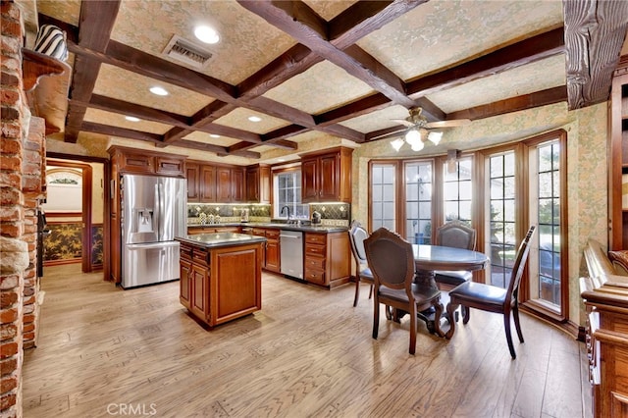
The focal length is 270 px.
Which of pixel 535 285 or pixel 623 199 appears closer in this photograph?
pixel 623 199

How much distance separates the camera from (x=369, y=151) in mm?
4453

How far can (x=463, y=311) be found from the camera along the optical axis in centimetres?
296

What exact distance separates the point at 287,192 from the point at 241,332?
3.70 metres

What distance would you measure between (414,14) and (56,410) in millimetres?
3342

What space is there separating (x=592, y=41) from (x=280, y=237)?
4352mm

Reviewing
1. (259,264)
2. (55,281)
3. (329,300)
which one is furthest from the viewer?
(55,281)

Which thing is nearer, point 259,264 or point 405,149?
point 259,264

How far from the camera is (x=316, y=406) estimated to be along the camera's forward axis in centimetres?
173

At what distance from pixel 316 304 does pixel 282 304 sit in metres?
0.45

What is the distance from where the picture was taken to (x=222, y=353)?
2.34 metres

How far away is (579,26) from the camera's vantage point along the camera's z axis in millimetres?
1399

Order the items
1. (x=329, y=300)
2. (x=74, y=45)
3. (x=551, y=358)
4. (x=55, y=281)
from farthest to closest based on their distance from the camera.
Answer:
1. (x=55, y=281)
2. (x=329, y=300)
3. (x=551, y=358)
4. (x=74, y=45)

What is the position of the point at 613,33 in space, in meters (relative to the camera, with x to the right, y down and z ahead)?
(1.63, -0.95, 1.45)

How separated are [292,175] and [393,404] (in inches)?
187

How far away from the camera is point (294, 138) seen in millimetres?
4820

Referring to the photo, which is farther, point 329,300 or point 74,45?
point 329,300

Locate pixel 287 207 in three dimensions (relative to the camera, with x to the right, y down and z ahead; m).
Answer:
(-0.58, -0.03, 6.00)

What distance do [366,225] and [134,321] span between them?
3.44 m

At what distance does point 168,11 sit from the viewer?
1.64 meters

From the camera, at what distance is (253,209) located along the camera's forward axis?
6.84m

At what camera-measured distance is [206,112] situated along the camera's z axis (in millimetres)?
3199

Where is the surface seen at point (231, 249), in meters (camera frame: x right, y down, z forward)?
(-0.88, 0.43, 2.83)
